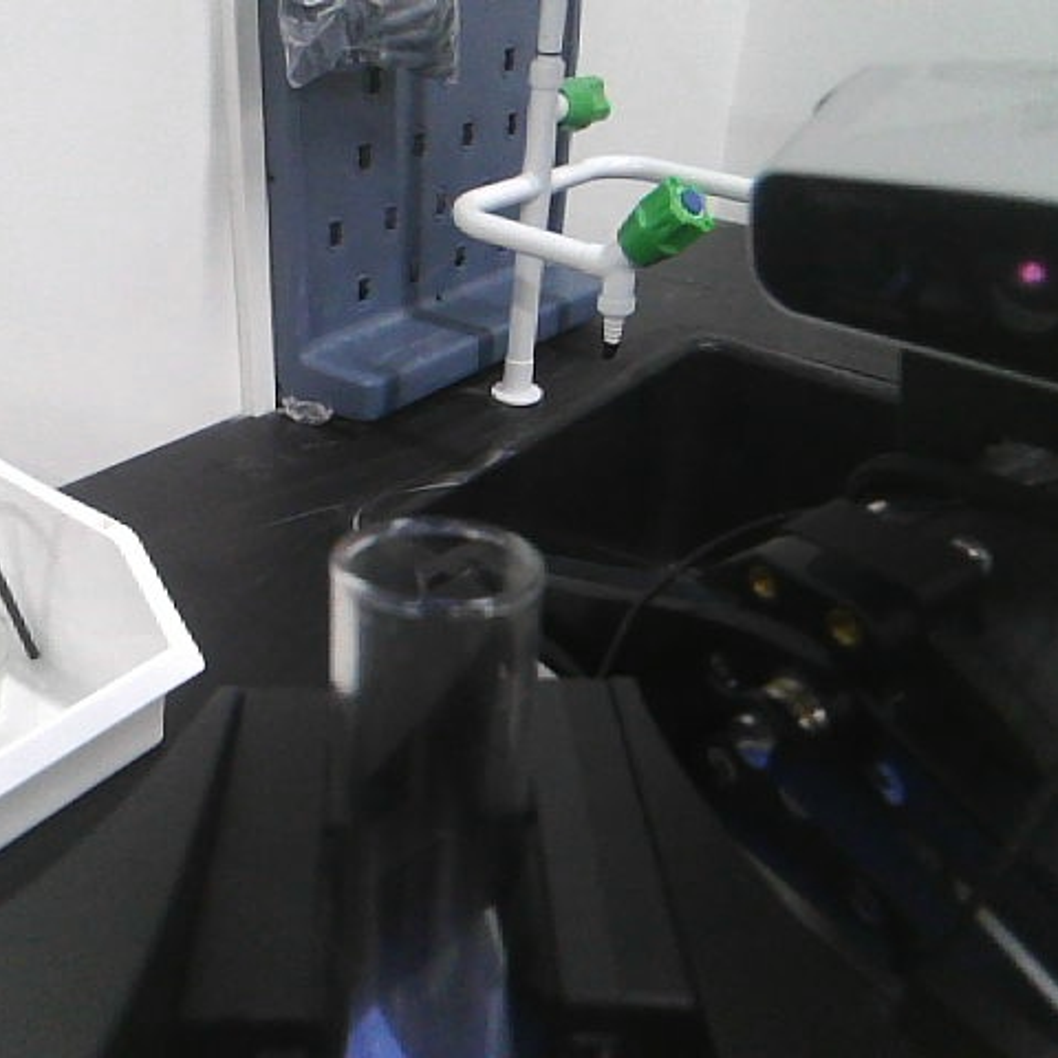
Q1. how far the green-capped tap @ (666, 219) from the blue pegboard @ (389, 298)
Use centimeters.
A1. They're about 36.2 centimeters apart.

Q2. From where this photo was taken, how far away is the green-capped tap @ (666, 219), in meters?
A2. Close to 0.653 meters.

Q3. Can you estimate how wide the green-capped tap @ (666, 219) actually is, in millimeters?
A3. 39 millimeters

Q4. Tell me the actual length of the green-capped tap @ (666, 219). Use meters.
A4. Roughly 0.056 meters.

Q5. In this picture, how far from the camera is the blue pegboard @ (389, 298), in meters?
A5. Maybe 0.967 meters.

